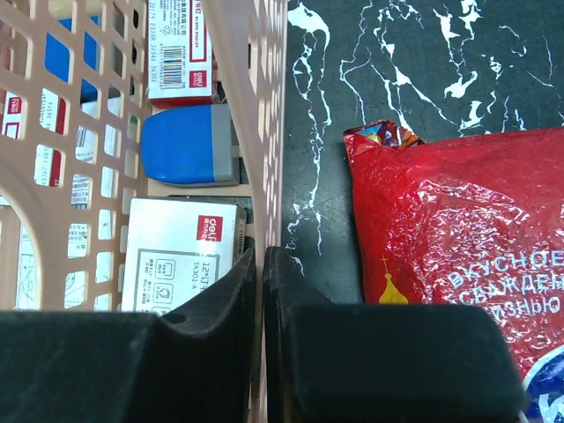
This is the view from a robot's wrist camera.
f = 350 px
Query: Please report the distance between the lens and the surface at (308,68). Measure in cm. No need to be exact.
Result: 21 cm.
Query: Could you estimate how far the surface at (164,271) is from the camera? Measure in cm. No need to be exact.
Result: 17 cm.
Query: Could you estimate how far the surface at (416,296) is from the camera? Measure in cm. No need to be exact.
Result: 16 cm.
